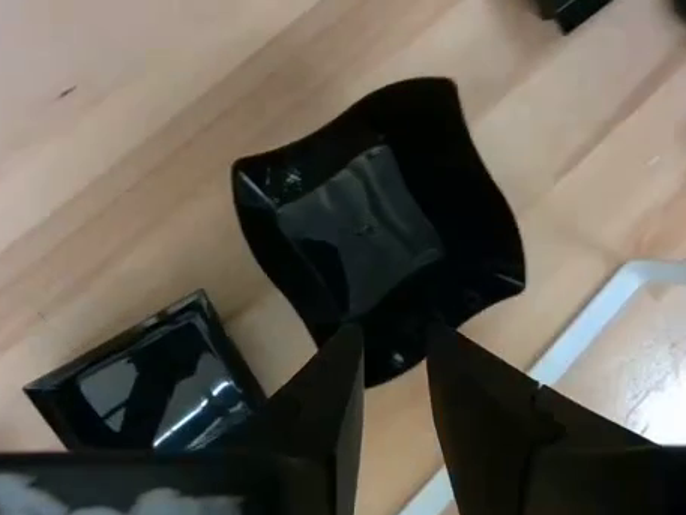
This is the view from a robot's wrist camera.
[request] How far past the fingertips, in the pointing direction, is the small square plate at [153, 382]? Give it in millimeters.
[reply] 46 millimeters
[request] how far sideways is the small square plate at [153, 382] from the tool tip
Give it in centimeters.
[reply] 8.1 centimeters to the left
